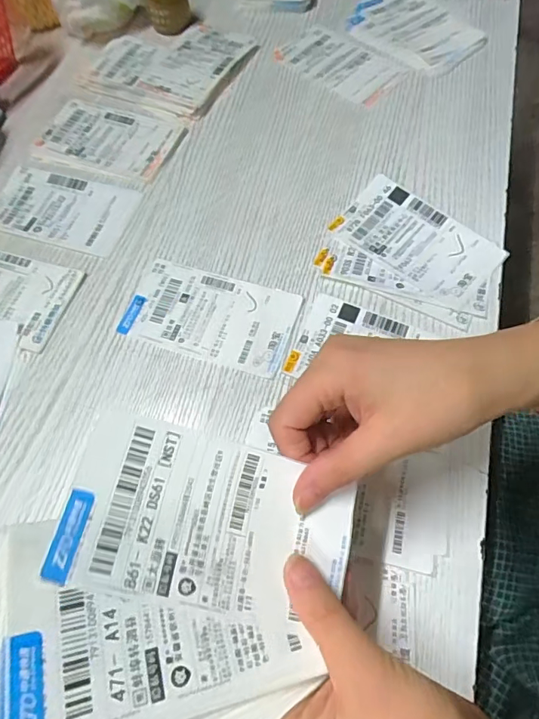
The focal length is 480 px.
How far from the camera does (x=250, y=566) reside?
0.218 metres

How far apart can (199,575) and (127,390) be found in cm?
17.5

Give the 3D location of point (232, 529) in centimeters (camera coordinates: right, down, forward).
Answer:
(-1.7, 7.9, 22.2)

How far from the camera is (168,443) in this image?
0.224 metres

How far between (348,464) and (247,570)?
2.62 inches

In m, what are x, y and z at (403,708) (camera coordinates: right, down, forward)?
(0.052, 0.136, 0.187)

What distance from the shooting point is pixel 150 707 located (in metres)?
0.175

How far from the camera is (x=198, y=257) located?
0.402 meters

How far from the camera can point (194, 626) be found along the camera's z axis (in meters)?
0.196

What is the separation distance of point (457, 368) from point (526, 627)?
0.232 meters

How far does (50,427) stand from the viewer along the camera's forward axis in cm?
34.0

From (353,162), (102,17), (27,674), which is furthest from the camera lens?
(102,17)

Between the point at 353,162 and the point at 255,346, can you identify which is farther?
the point at 353,162

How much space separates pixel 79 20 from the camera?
0.513 metres

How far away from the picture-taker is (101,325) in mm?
374

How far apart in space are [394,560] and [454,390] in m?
0.131

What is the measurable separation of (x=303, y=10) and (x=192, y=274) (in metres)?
0.380

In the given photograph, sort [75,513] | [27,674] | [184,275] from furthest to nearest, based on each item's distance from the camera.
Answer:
1. [184,275]
2. [75,513]
3. [27,674]

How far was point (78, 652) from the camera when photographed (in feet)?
0.580

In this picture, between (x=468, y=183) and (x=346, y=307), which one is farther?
(x=468, y=183)

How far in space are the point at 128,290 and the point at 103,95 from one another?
24.1cm

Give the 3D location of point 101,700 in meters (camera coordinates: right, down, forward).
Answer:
(-0.060, 0.121, 0.171)

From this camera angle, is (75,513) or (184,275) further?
(184,275)
